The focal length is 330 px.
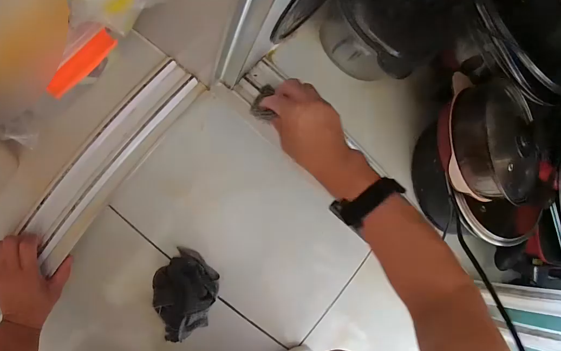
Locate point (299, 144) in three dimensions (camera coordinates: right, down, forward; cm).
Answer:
(2.2, -3.5, 37.7)

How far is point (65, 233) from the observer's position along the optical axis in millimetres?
360

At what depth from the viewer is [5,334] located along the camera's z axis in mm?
270

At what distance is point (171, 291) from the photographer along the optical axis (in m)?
0.500

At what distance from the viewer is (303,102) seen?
1.288 feet

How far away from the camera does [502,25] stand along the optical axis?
14.83 inches

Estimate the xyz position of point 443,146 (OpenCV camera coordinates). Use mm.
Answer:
(221, -42, 415)

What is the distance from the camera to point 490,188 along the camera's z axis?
398 millimetres

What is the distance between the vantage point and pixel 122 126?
397mm

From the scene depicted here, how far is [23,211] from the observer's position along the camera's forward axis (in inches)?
13.47

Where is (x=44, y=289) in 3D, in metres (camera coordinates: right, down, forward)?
(-0.289, 0.137, 0.318)

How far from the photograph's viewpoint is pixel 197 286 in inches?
19.97
